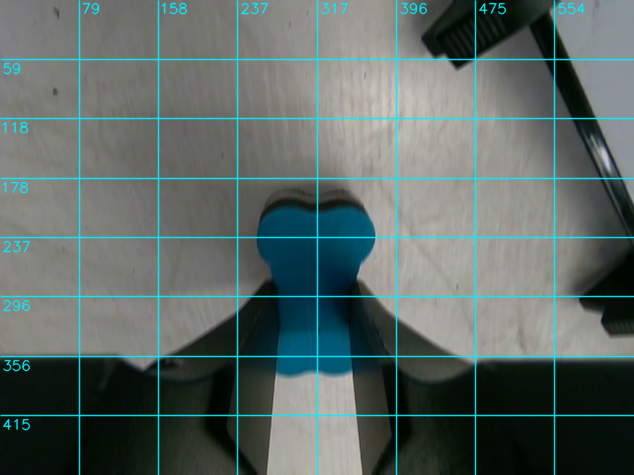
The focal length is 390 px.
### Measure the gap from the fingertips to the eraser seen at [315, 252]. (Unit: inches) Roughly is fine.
1 in.

